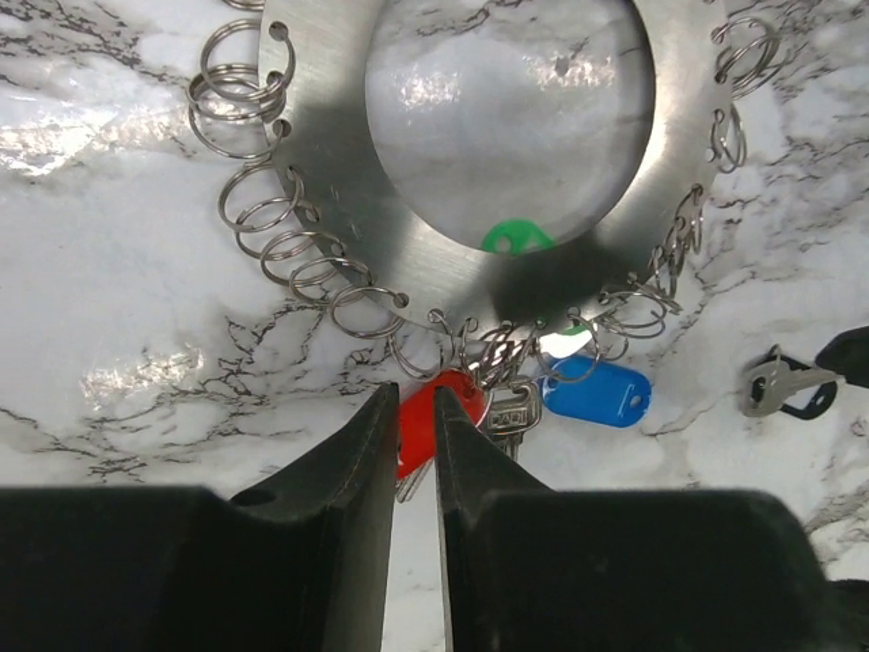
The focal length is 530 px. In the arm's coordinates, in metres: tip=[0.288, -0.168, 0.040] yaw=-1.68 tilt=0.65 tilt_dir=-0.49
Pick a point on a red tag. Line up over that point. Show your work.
Red tag: pixel (417, 410)
Where the gripper would land: (397, 369)
Offset right in the picture ≈ 0.006 m
Offset up in the picture ≈ -0.013 m
Picture right, in the arm's axes = (cos(yaw), sin(yaw)) = (cos(-1.68), sin(-1.68)) = (-0.109, -0.994)
Picture up, in the arm's axes = (-sin(yaw), cos(yaw)) = (0.994, -0.109)
Move = offset right × picture right + offset up × picture up = 0.006 × (-0.109, -0.994) + (-0.013) × (0.994, -0.109) = (-0.014, -0.005) m
Goal = tip + move = (0.288, -0.168) + (-0.014, -0.005) = (0.274, -0.173) m
Distance to move = √((-0.014)² + (-0.005)²) = 0.015 m
Already lined up (within 0.02 m)? 0.015 < 0.02, so yes
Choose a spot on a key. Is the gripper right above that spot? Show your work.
Key: pixel (774, 383)
Where the gripper would land: (397, 369)
Offset right in the picture ≈ 0.154 m
Offset up in the picture ≈ -0.020 m
Picture right, in the arm's axes = (cos(yaw), sin(yaw)) = (cos(-1.68), sin(-1.68)) = (-0.109, -0.994)
Picture up, in the arm's axes = (-sin(yaw), cos(yaw)) = (0.994, -0.109)
Move = offset right × picture right + offset up × picture up = 0.154 × (-0.109, -0.994) + (-0.020) × (0.994, -0.109) = (-0.037, -0.151) m
Goal = tip + move = (0.288, -0.168) + (-0.037, -0.151) = (0.251, -0.319) m
Distance to move = √((-0.037)² + (-0.151)²) = 0.155 m
Lined up (within 0.02 m)? 0.155 ≥ 0.02, so no
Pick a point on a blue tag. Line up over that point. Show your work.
Blue tag: pixel (614, 397)
Where the gripper would land: (397, 369)
Offset right in the picture ≈ 0.079 m
Offset up in the picture ≈ -0.017 m
Picture right, in the arm's axes = (cos(yaw), sin(yaw)) = (cos(-1.68), sin(-1.68)) = (-0.109, -0.994)
Picture up, in the arm's axes = (-sin(yaw), cos(yaw)) = (0.994, -0.109)
Move = offset right × picture right + offset up × picture up = 0.079 × (-0.109, -0.994) + (-0.017) × (0.994, -0.109) = (-0.026, -0.077) m
Goal = tip + move = (0.288, -0.168) + (-0.026, -0.077) = (0.262, -0.245) m
Distance to move = √((-0.026)² + (-0.077)²) = 0.081 m
Already lined up (within 0.02 m)? 0.081 ≥ 0.02, so no
